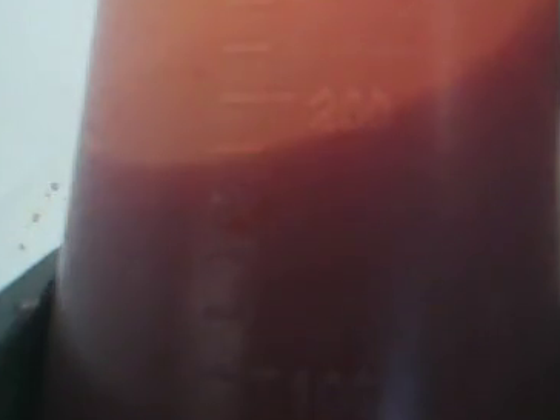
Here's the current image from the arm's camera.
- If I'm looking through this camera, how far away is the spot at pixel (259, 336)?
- 3.1in
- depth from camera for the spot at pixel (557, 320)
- 3.6in
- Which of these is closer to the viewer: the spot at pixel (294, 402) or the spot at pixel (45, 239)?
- The spot at pixel (294, 402)
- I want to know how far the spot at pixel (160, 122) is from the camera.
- 3.2in
